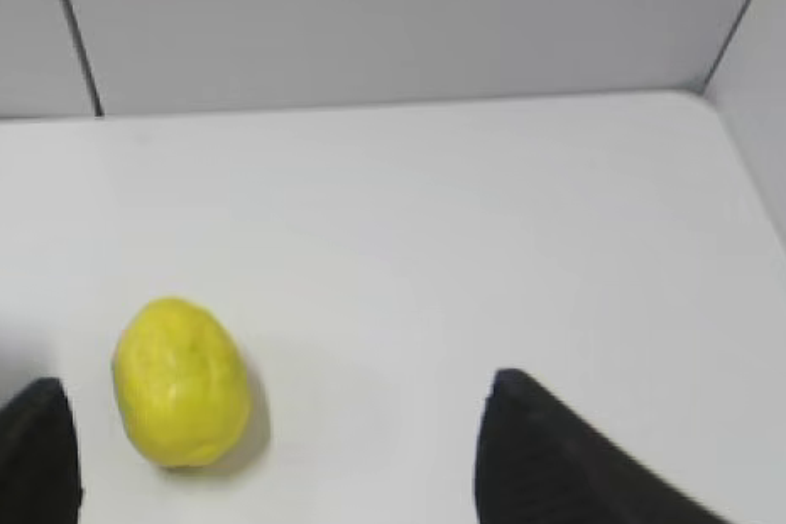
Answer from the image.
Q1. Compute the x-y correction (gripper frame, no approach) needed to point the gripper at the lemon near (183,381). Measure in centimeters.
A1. Go 3.8 cm to the left and 11.7 cm down.

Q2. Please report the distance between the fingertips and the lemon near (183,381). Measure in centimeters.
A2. About 24.1 cm straight-line.

